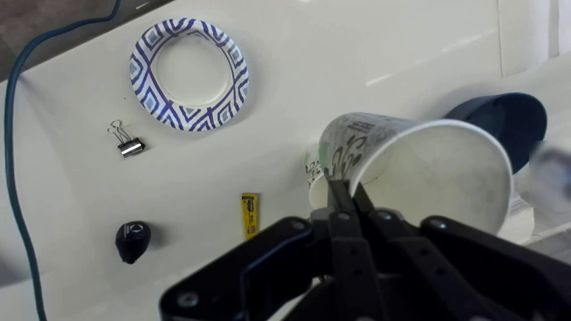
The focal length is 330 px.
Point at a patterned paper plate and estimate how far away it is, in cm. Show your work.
Position in the image: (187, 66)
Opposite edges: (167, 124), (210, 25)
Size in the image = sqrt((210 - 167)^2 + (124 - 25)^2) = 108 px
Physical size: about 14.9 cm
Depth = focal length * physical size / size in the image = 330 * 14.9 / 108 = 45.5 cm
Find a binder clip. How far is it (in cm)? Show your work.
Position in the image: (131, 146)
Opposite edges: (110, 126), (137, 153)
Size in the image = sqrt((137 - 110)^2 + (153 - 126)^2) = 38 px
Physical size: about 5.5 cm
Depth = focal length * physical size / size in the image = 330 * 5.5 / 38 = 47.8 cm
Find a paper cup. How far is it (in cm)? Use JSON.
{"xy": [431, 167], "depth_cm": 22.9}
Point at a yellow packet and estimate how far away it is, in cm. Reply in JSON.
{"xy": [248, 196], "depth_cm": 58.8}
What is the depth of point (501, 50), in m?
0.52
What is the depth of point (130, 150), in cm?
50.0
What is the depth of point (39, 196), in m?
0.53
